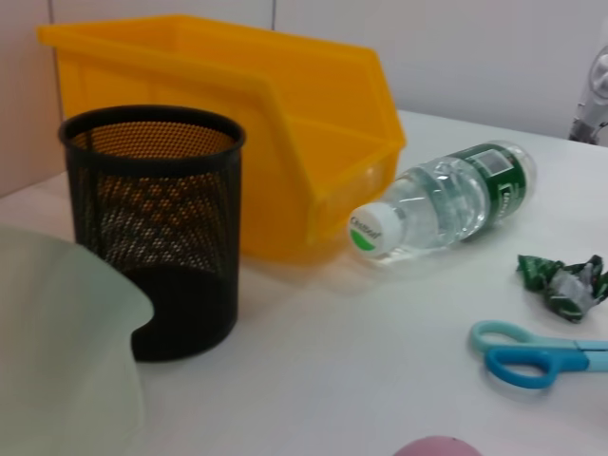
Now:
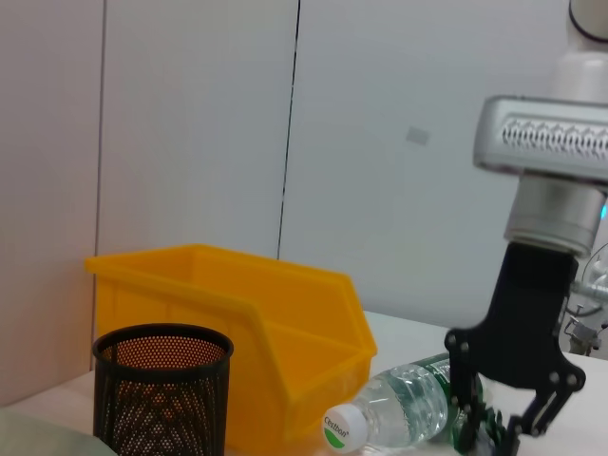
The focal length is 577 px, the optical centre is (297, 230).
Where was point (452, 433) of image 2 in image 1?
[489, 232]
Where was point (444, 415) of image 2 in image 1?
[484, 212]
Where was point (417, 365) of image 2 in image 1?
[454, 157]
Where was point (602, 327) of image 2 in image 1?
[601, 126]
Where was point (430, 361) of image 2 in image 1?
[469, 153]
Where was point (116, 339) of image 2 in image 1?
[90, 124]
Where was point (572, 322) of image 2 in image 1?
[573, 121]
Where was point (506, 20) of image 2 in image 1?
out of view
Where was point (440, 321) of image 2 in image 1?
[455, 115]
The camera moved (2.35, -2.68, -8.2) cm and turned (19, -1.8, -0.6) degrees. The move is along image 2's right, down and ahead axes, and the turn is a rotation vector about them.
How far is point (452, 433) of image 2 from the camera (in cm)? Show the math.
Same point in image 1: (489, 232)
Lens distortion: small
Without the rotation = (489, 232) rotated by (-19, 1.8, 0.6) degrees = (521, 434)
Shift in x = 521 - 452 = 69 px
Pixels from centre = 521 - 297 = 224 px
Depth = (focal length * move right - pixels from centre * move ahead) / shift = (577 * 2.35 - 224 * (-8.2)) / 69 = (1355.95 - (-1836.8)) / 69 = 3192.75 / 69 = 46.3 cm
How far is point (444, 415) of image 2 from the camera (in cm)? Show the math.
Same point in image 1: (484, 212)
Lens distortion: small
Without the rotation = (484, 212) rotated by (-19, 1.8, 0.6) degrees = (513, 412)
Shift in x = 513 - 444 = 69 px
Pixels from centre = 513 - 297 = 216 px
Depth = (focal length * move right - pixels from centre * move ahead) / shift = (577 * 2.35 - 216 * (-8.2)) / 69 = (1355.95 - (-1771.2)) / 69 = 3127.15 / 69 = 45.3 cm
